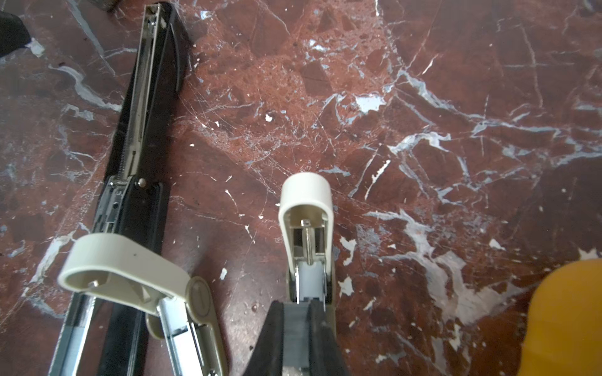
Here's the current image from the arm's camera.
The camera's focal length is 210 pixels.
**How far away from the viewer does pixel (264, 32) sit (mm)?**
188mm.

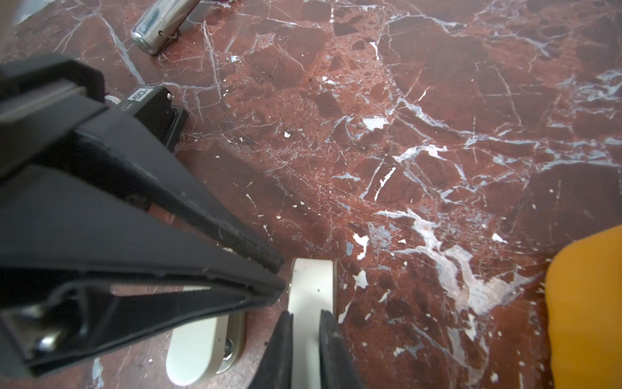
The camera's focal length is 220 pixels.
**How far away from the viewer does pixel (267, 105) sit (mm)?**
215mm.

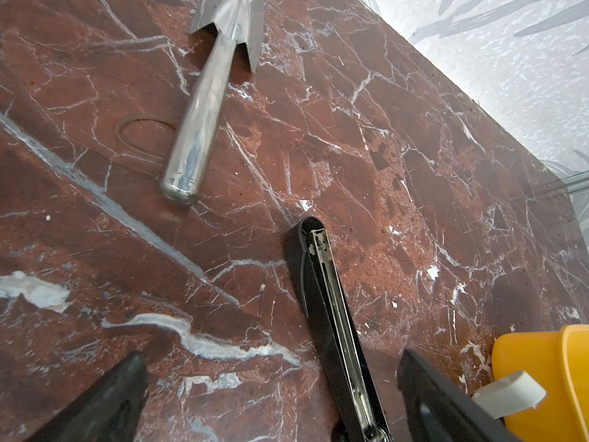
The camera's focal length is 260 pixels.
**How far away from the viewer does pixel (13, 30) sit (mm)?**
142mm.

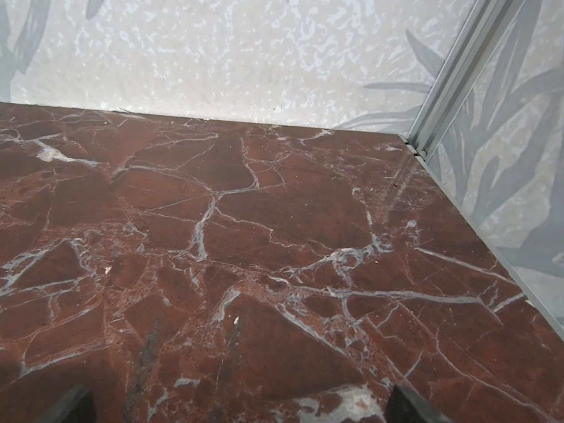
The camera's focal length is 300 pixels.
**How far away from the viewer does pixel (301, 339) sit (mm)?**
203mm.

